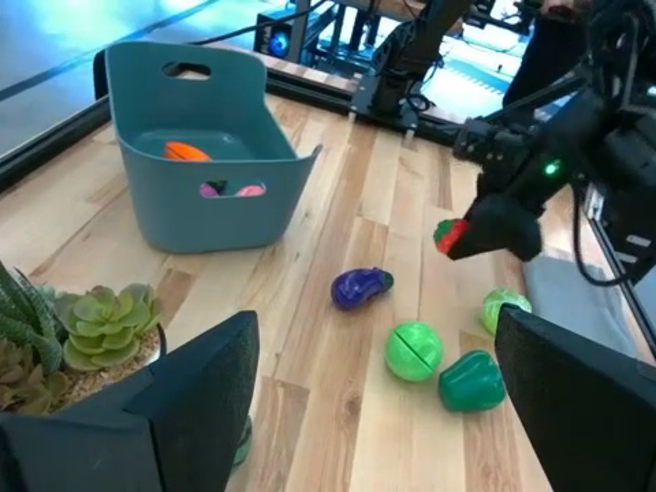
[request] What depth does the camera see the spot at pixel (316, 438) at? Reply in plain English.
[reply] That's 33.3 centimetres.
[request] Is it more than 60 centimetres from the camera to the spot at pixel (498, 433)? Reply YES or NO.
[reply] NO
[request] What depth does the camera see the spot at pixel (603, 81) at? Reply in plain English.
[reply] I'd estimate 34.9 centimetres.
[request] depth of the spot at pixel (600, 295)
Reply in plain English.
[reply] About 53.1 centimetres.
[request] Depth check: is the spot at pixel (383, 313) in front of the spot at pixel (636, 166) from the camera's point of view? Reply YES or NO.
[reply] NO
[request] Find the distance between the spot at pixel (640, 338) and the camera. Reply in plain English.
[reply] 50.6 centimetres, roughly.
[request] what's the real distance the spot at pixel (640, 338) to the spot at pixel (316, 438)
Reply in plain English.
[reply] I get 41.3 centimetres.
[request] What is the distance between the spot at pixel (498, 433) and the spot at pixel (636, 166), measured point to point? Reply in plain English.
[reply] ~24.1 centimetres
